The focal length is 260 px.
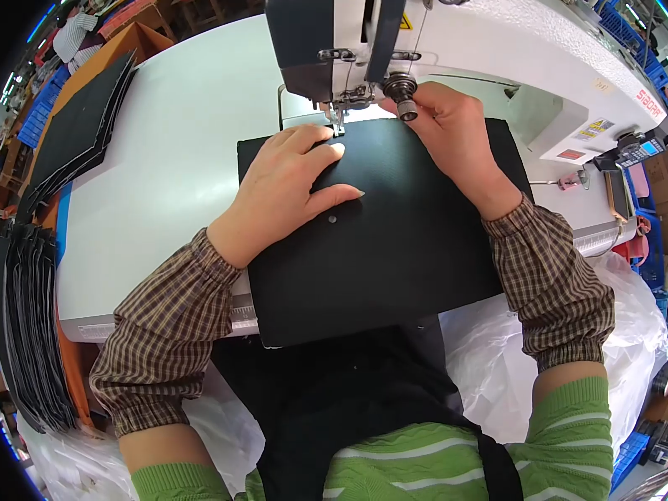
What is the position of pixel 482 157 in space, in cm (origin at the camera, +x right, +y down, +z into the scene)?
(12.1, -7.9, 17.7)

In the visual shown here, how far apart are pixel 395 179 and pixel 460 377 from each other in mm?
438

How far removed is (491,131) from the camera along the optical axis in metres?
0.276

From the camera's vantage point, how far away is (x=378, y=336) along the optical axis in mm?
408

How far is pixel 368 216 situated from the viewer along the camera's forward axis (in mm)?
263

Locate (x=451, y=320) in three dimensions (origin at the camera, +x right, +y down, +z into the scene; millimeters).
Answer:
(285, 171, 565)

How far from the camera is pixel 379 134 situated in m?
0.275

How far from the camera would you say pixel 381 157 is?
27.2 cm

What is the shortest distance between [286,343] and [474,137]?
25.6cm

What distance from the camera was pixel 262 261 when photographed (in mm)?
247

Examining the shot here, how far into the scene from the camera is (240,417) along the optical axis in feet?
2.034

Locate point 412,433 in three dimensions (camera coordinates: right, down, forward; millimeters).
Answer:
(80, 197, 215)

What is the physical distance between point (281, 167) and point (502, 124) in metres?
0.306

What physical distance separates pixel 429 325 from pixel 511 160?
30.7 centimetres

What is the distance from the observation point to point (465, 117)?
0.163m

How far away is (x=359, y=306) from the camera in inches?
10.21

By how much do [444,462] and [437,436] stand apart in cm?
3.4
